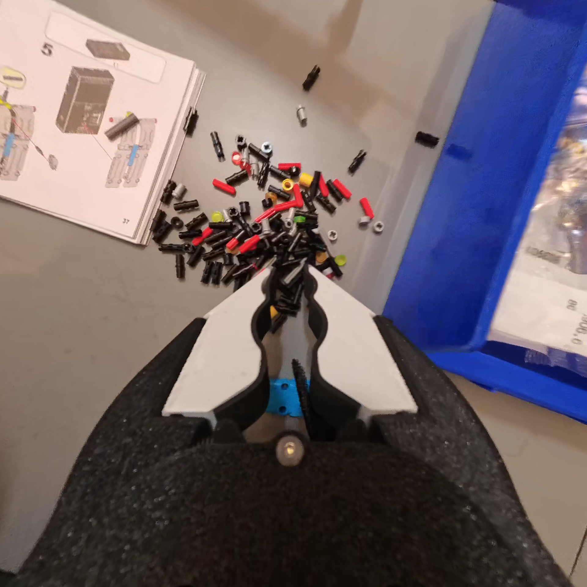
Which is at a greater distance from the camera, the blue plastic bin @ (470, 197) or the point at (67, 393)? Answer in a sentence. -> I think the point at (67, 393).
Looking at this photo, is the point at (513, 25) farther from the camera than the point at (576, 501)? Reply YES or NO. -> NO
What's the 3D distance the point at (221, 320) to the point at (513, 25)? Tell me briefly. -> Roughly 22 cm.
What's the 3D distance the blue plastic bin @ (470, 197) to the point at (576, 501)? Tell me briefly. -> Straight line: 27 cm.
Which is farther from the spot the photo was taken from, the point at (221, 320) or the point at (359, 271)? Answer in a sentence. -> The point at (359, 271) is the farther one.
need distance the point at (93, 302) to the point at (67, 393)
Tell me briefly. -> Looks like 6 cm.
